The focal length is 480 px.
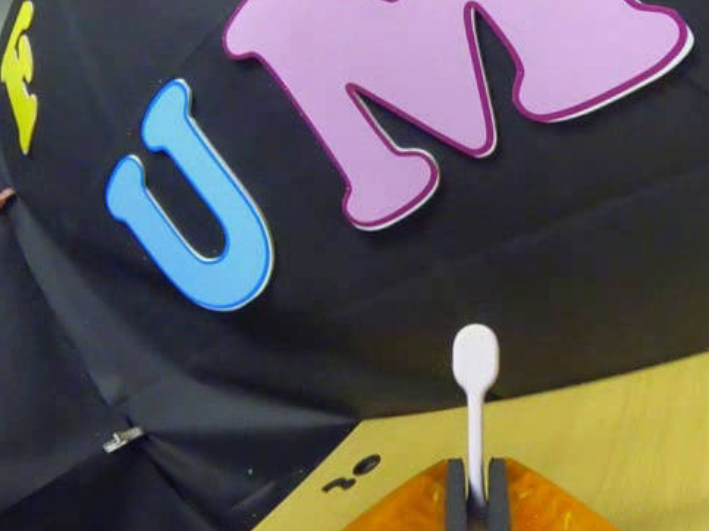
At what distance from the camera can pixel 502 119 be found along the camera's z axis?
0.35m

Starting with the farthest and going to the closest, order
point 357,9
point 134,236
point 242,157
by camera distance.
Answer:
point 134,236 → point 242,157 → point 357,9

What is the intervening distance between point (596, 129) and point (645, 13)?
0.379ft

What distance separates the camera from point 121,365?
97.6 centimetres

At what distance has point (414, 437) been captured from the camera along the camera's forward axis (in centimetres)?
66.8

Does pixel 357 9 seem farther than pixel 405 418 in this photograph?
No

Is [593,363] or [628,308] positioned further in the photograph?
[593,363]

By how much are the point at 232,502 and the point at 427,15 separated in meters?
1.16

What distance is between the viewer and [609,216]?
13.83 inches

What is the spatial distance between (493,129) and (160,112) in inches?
16.93

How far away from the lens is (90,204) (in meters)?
0.75

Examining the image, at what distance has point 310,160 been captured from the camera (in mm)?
470

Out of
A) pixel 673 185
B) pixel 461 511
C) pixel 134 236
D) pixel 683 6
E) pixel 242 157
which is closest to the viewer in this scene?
pixel 461 511

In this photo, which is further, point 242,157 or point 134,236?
point 134,236

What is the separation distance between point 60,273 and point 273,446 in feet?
2.10

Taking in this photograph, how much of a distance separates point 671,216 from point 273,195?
0.41 m

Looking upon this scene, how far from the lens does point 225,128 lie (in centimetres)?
50.7

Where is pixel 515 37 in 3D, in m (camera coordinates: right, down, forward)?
(0.117, -0.203, 0.311)

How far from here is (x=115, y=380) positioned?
0.97 meters

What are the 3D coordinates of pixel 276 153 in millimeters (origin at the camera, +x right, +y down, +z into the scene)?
(-87, -134, 487)

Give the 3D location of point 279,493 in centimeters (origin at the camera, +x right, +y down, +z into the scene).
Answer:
(-20.2, 59.6, 97.6)

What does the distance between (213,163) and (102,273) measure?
48.5 centimetres

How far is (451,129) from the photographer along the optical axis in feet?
1.25
